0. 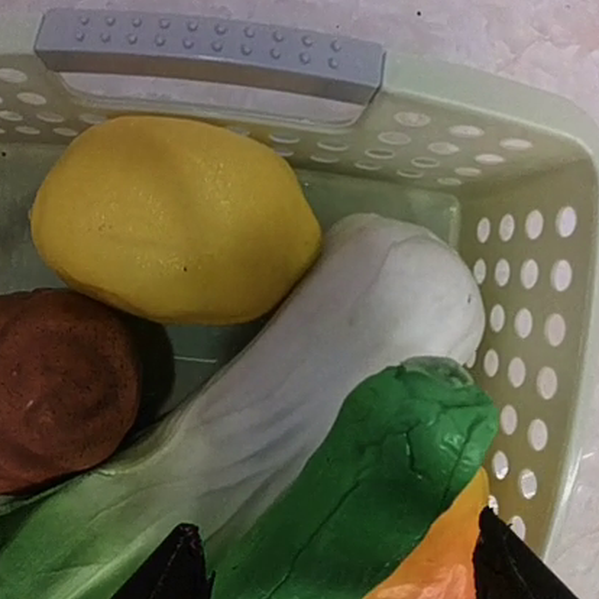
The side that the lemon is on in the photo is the left.
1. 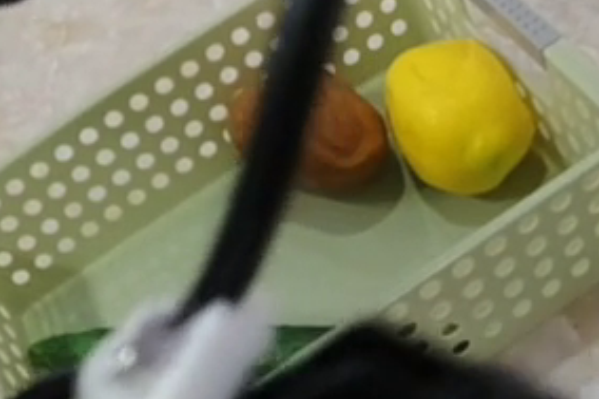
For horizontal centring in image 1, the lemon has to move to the left.
